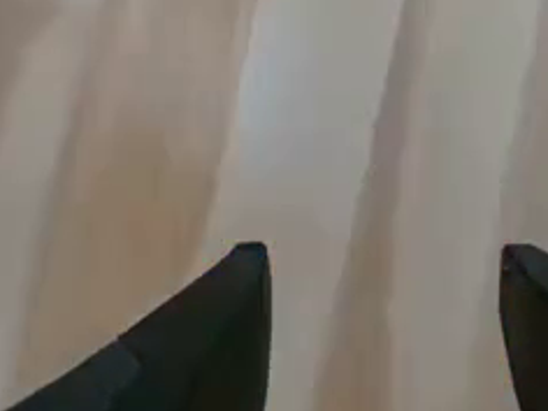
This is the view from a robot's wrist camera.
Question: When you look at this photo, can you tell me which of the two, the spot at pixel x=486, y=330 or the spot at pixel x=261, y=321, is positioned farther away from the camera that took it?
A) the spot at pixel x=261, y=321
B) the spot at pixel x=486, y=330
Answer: B

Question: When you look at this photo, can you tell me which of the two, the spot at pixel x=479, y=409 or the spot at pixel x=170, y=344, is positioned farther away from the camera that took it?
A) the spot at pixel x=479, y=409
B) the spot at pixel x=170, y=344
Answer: A

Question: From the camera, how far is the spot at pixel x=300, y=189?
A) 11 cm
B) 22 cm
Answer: B

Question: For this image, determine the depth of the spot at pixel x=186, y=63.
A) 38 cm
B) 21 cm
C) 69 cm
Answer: B

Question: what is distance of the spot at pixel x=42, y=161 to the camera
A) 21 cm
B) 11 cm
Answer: A

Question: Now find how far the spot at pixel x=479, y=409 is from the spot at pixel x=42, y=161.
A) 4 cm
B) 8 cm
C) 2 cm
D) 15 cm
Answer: D

